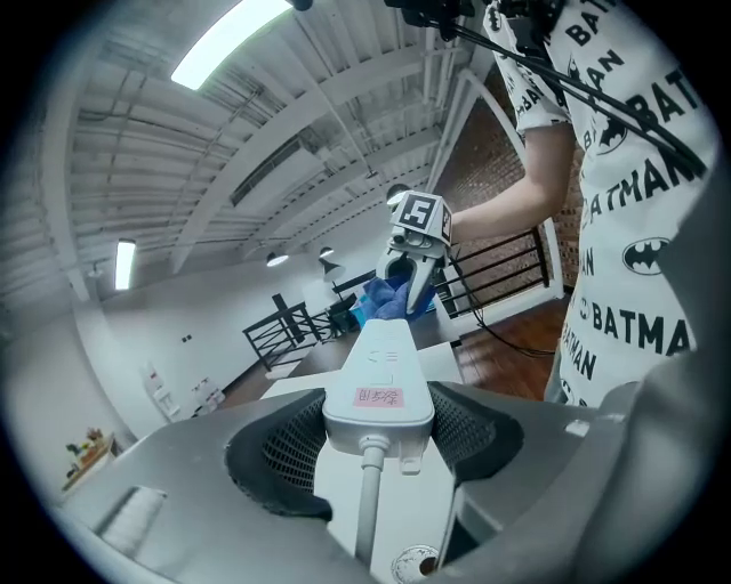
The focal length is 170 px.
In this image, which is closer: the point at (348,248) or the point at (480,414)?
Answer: The point at (348,248) and the point at (480,414) differ in depth, and the closer of them is the point at (480,414).
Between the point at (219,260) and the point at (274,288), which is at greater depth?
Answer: For the point at (219,260) versus the point at (274,288), the deeper object is the point at (274,288).
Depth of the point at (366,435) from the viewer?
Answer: The camera depth at the point at (366,435) is 0.2 feet.
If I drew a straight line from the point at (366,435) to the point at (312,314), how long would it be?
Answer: The distance of the point at (366,435) from the point at (312,314) is about 3.1 feet.
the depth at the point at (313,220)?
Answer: The estimated depth of the point at (313,220) from the camera is 14.7 feet.
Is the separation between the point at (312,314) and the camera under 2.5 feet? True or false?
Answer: False
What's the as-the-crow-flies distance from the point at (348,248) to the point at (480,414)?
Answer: Measured point to point, the point at (348,248) and the point at (480,414) are 16.9 feet apart.
